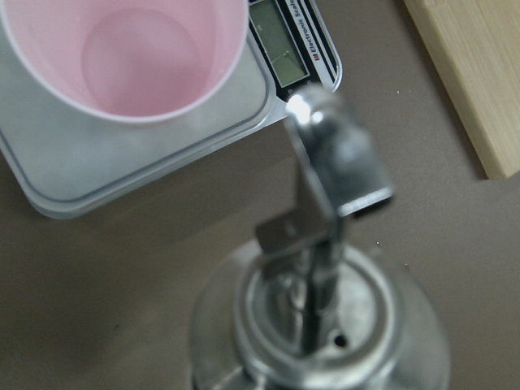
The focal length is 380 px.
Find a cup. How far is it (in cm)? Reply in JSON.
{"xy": [131, 61], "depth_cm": 18.9}
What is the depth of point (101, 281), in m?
0.23
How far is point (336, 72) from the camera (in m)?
0.24
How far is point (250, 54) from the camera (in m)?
0.21
